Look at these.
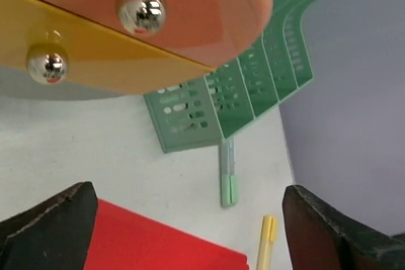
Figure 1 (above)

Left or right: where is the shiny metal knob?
left
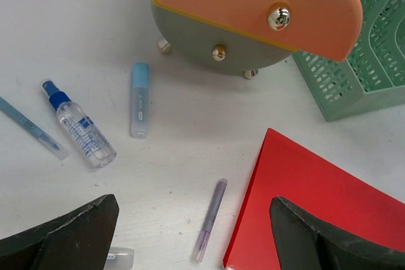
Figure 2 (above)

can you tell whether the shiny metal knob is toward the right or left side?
right
